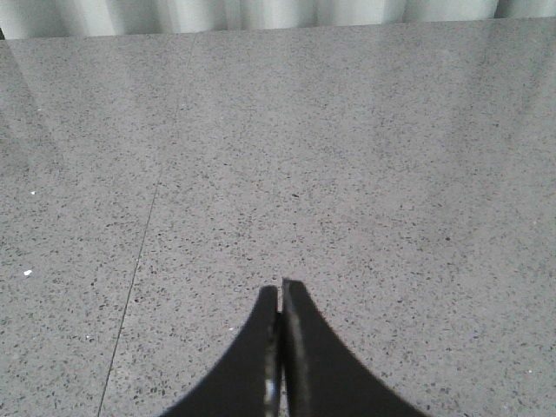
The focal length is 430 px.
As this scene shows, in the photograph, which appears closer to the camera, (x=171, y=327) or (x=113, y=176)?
(x=171, y=327)

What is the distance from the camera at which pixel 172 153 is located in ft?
1.372

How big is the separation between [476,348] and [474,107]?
0.292 metres

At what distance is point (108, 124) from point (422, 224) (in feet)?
1.087

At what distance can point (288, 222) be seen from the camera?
34.7 centimetres

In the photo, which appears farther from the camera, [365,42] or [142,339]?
[365,42]

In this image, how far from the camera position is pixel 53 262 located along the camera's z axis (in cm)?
32.3

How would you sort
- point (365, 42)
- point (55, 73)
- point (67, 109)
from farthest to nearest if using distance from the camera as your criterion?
1. point (365, 42)
2. point (55, 73)
3. point (67, 109)

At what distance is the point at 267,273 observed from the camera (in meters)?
0.311

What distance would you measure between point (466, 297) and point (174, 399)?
0.199 m

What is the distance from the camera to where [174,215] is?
1.169 feet

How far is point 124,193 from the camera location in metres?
0.378

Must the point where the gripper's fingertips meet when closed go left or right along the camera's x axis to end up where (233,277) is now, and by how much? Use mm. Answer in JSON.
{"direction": "left", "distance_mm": 33}

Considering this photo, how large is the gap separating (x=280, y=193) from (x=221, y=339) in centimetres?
14.2

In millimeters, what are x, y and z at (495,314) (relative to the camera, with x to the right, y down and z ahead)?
(145, 76, 284)

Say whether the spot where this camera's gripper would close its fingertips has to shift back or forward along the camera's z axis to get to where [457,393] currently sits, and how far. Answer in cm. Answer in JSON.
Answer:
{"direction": "forward", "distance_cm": 13.0}

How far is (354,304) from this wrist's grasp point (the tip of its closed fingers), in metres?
0.186

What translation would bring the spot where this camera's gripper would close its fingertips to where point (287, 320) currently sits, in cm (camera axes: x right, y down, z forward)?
(0.0, -0.6, -2.4)

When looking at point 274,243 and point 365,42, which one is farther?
point 365,42

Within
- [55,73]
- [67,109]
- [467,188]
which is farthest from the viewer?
[55,73]

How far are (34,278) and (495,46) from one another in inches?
23.36

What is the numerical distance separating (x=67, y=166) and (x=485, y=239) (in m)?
0.371

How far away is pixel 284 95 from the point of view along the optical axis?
495 mm

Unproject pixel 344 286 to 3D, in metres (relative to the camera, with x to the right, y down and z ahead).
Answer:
(0.049, 0.062, 0.301)

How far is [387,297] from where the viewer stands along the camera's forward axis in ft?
0.965

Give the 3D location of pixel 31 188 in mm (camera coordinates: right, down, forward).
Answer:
(-217, -8, 384)

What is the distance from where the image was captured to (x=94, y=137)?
0.439 metres
